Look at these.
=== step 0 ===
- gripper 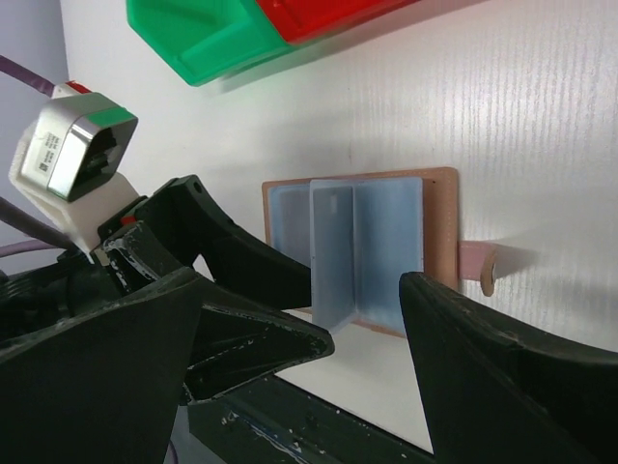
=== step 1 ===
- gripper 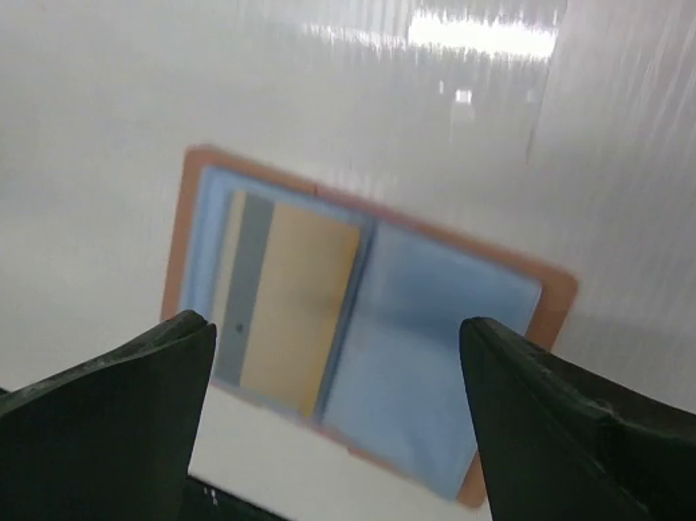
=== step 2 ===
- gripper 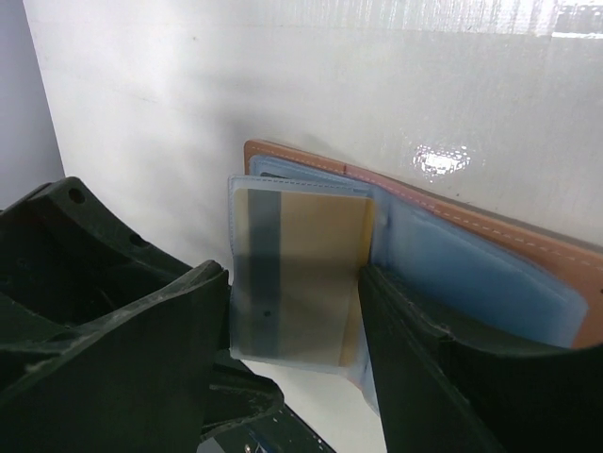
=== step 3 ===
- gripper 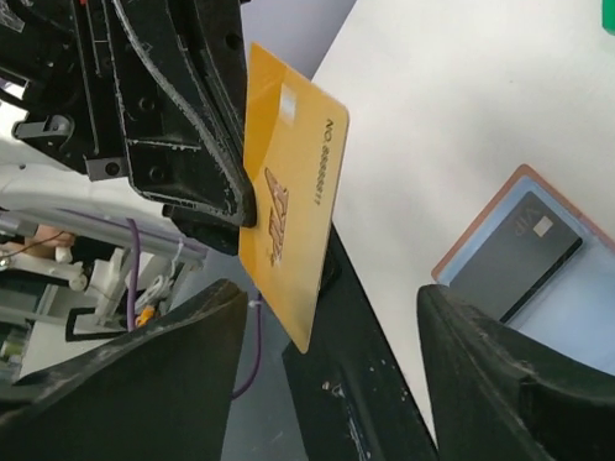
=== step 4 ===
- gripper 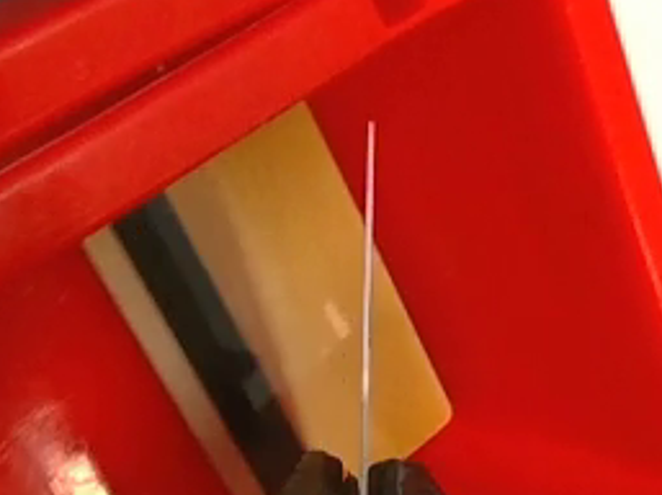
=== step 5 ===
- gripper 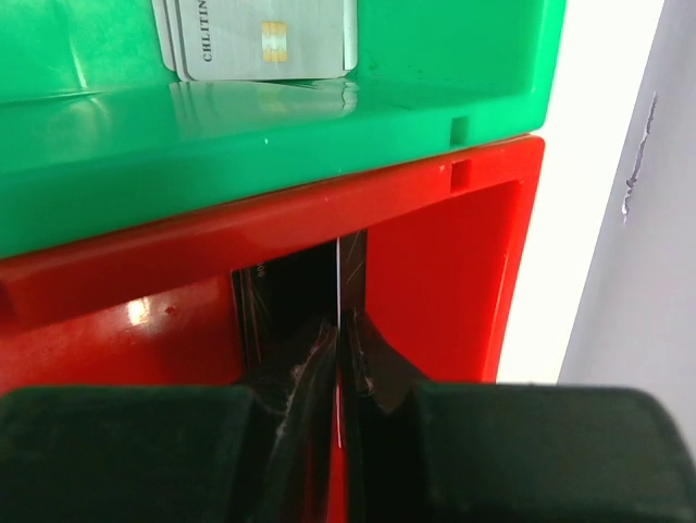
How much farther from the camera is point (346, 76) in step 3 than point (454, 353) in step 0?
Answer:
48.9 cm.
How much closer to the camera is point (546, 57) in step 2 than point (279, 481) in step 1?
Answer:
15.4 cm.
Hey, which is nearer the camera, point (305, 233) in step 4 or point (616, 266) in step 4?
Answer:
Point (616, 266) in step 4.
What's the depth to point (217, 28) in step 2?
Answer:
17.4 cm.
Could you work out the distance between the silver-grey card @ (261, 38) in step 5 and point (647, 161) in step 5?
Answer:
35.7 cm.
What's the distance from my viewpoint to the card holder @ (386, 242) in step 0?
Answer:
23.5 cm.
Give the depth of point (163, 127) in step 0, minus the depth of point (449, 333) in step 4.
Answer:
20.9 cm.
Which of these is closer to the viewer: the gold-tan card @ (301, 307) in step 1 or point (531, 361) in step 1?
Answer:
Point (531, 361) in step 1.
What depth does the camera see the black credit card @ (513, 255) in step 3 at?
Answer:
29.2 cm.
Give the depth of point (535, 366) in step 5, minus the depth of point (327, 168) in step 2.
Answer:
23.6 cm.
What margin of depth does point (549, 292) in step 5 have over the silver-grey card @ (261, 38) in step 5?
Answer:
21.5 cm.
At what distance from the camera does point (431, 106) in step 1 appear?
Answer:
18.6 cm.
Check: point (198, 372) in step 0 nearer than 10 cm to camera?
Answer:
No.
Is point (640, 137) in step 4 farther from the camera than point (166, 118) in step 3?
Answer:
No.
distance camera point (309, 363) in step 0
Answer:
30.9 cm.
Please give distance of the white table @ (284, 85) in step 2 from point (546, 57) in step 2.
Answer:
9.6 cm.
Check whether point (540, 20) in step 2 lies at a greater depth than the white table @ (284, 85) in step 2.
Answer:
No.
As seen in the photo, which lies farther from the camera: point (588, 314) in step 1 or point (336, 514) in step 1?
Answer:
Point (336, 514) in step 1.
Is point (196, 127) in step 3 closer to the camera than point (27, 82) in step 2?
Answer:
Yes.
